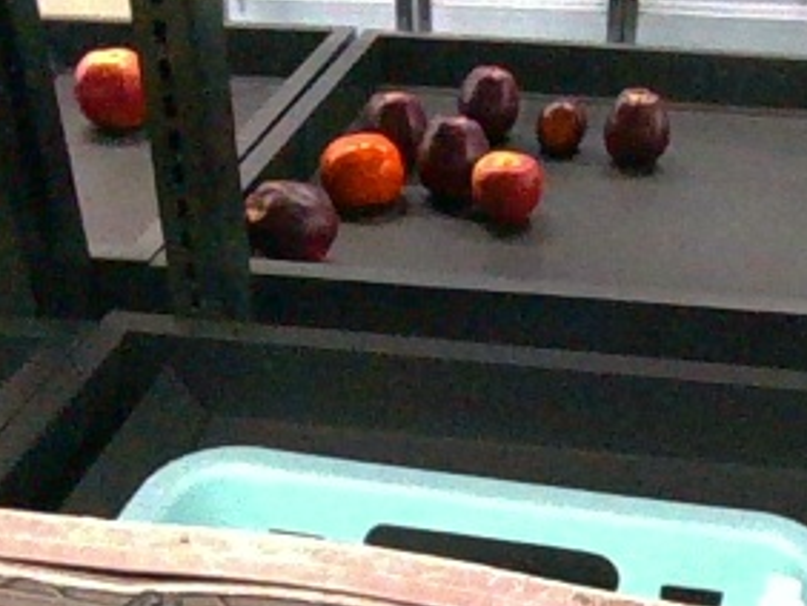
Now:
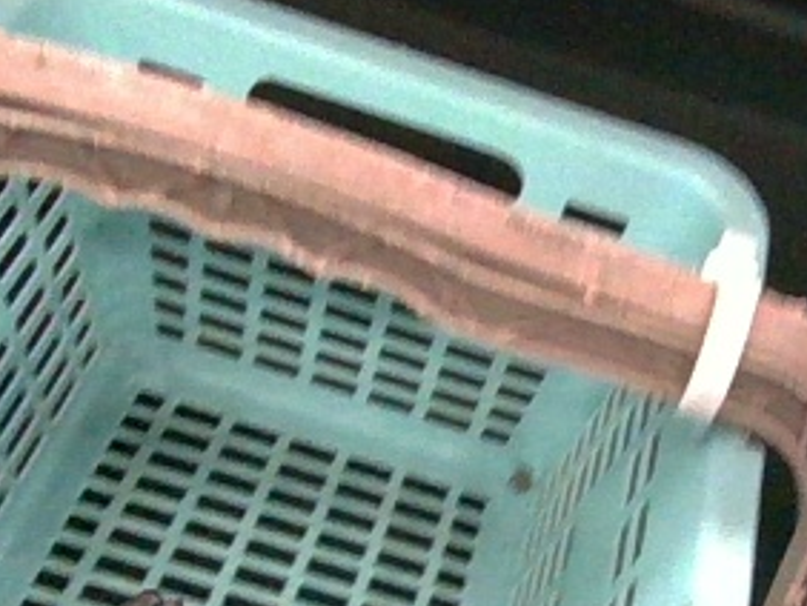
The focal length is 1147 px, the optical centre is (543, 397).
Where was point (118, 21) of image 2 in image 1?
[249, 501]
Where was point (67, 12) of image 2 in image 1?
[207, 501]
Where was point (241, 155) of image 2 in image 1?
[348, 586]
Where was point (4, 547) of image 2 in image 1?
out of view
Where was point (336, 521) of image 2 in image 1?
out of view
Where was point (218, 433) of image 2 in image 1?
out of view
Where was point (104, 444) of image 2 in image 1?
out of view
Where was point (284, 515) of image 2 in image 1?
out of view
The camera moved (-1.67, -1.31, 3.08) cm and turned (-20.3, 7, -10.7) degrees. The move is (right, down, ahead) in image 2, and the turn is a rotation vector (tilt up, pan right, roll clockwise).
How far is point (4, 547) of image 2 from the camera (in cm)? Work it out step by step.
In image 1: out of view, so can't triangulate
Estimated depth ≈ 44.1 cm
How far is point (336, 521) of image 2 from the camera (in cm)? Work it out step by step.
In image 1: out of view, so can't triangulate
Estimated depth ≈ 49.9 cm
